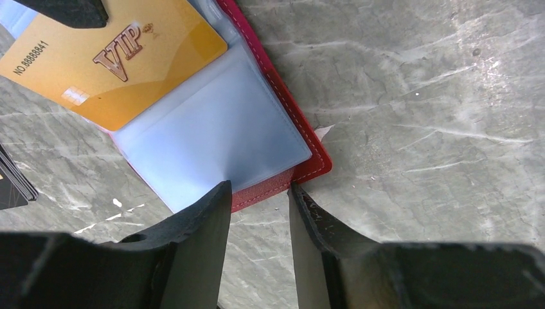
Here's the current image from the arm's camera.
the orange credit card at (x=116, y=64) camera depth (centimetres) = 12
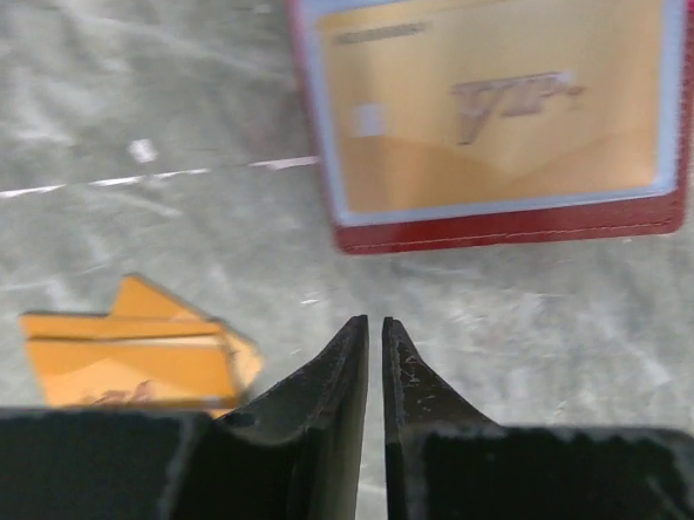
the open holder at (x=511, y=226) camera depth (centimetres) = 15
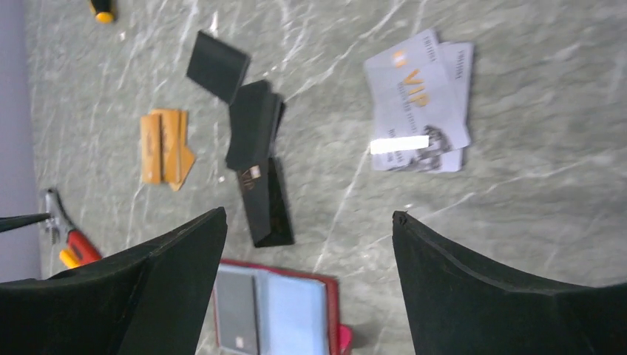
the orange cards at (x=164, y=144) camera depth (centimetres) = 39
